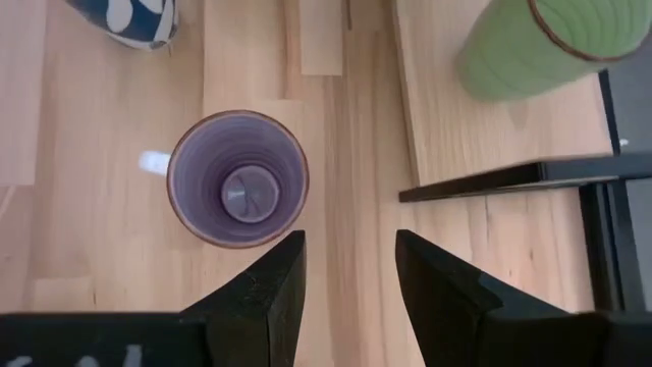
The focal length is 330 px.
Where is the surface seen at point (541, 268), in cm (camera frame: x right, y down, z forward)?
(22.3, 8.5, 33.5)

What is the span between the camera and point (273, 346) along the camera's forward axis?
62 mm

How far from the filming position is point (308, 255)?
0.998 feet

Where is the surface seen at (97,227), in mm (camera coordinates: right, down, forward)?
(-195, 36, 281)

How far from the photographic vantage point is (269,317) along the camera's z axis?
5.8 centimetres

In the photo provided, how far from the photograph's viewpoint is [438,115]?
291 mm

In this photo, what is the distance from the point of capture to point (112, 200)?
0.286 metres

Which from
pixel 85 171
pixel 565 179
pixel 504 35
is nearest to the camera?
pixel 565 179

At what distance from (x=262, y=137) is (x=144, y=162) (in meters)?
0.134

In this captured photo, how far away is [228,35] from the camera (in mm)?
319

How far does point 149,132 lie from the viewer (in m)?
0.298

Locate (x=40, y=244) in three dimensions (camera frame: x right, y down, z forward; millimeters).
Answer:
(-238, 49, 273)

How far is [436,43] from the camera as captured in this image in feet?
0.982

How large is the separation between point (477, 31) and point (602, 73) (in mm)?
167

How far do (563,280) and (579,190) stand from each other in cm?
9.8

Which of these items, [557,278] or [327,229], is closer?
[327,229]

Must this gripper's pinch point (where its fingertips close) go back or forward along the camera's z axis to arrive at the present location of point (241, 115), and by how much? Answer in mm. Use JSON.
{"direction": "forward", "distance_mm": 98}

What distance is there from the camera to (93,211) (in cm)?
28.3

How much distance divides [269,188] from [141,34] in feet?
0.543

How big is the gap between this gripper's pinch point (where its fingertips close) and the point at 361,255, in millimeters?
209

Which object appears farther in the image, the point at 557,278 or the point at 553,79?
the point at 557,278

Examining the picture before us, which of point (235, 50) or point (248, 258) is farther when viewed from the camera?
point (235, 50)

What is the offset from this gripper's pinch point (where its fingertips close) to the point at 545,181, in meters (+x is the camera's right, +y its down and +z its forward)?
(0.090, -0.020, 0.040)

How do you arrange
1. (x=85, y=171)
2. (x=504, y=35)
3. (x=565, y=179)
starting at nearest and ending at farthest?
(x=565, y=179)
(x=504, y=35)
(x=85, y=171)

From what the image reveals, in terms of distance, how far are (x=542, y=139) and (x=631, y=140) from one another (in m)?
0.097

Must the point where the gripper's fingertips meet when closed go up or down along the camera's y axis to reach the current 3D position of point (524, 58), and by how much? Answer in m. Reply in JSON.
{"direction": "up", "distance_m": 0.105}

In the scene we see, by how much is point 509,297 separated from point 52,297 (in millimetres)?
340
